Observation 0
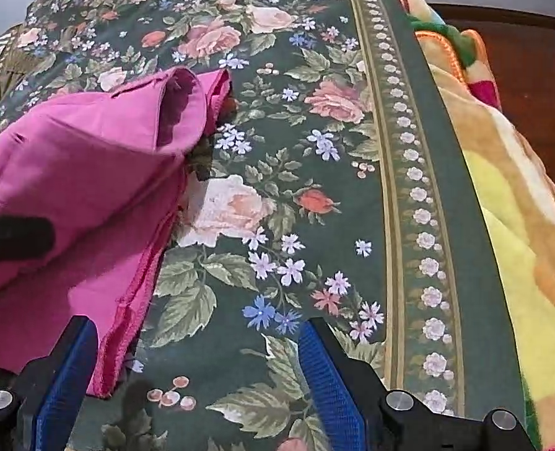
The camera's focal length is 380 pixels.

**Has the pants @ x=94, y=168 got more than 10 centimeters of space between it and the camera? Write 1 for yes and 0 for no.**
1

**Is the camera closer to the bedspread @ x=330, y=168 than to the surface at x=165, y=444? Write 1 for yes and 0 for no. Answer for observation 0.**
0

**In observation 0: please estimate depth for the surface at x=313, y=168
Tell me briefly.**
Roughly 24.2 centimeters from the viewpoint.

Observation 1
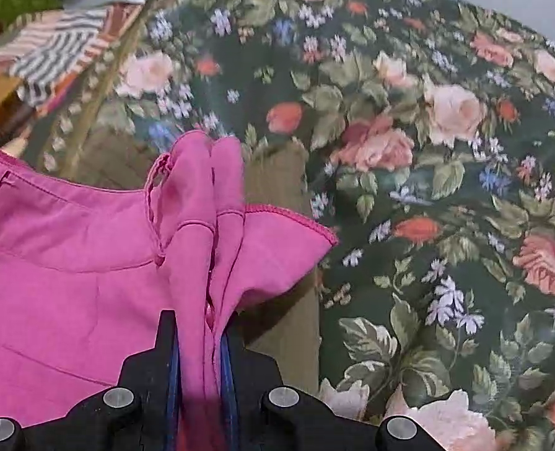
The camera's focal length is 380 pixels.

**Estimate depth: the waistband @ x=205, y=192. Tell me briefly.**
Maybe 14.9 centimeters.

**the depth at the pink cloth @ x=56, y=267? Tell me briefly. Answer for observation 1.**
Its depth is about 16.4 centimeters.

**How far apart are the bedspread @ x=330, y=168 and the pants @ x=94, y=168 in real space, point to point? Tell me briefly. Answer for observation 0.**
About 14.3 centimeters, straight-line.

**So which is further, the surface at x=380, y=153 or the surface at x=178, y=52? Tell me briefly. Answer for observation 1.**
The surface at x=178, y=52, I'd say.

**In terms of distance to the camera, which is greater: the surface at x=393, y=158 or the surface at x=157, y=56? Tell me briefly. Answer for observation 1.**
It's the surface at x=157, y=56.

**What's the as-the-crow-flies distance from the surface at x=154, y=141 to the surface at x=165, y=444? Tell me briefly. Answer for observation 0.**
It's about 15.8 centimeters.

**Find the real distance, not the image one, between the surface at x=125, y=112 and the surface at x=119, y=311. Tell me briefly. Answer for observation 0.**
Close to 12.4 centimeters.

